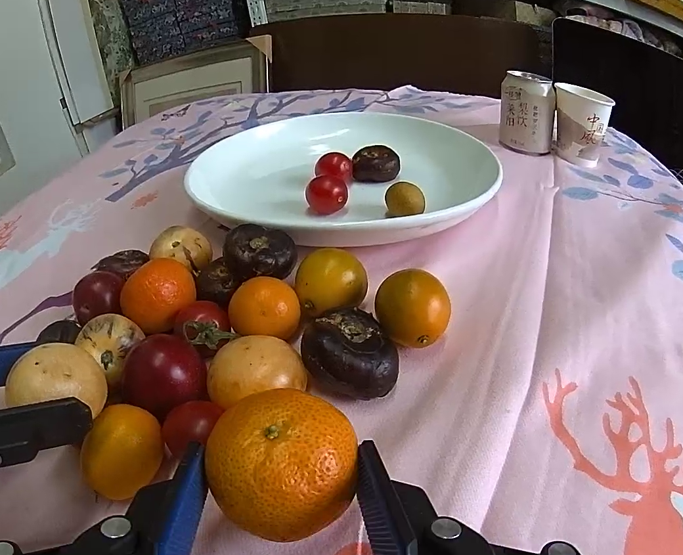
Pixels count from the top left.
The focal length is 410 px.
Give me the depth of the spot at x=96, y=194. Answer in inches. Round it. About 16 in.
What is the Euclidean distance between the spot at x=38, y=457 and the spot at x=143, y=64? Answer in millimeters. About 1733 mm.
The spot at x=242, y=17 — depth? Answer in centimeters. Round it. About 121 cm.
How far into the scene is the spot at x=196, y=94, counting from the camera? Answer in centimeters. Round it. About 127 cm.
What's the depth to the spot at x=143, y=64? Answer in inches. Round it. About 55 in.
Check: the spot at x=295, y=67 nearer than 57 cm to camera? Nope.
